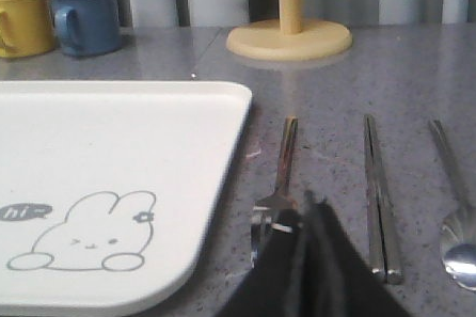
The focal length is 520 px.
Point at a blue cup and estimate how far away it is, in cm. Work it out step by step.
Location: (83, 9)
Edges: (54, 22), (118, 18)
Size in pixels = sqrt((118 - 54)^2 + (22 - 18)^2) = 64 px
Physical size ≈ 7.1 cm
Distance from the camera = focal length * physical size / size in pixels = 520 * 7.1 / 64 = 57.7 cm
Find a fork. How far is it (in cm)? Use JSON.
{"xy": [269, 206], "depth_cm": 29.0}
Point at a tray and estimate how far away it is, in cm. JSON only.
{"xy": [91, 179], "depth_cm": 33.5}
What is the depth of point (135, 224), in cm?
28.8
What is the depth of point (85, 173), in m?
0.34
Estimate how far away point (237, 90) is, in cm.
45.3
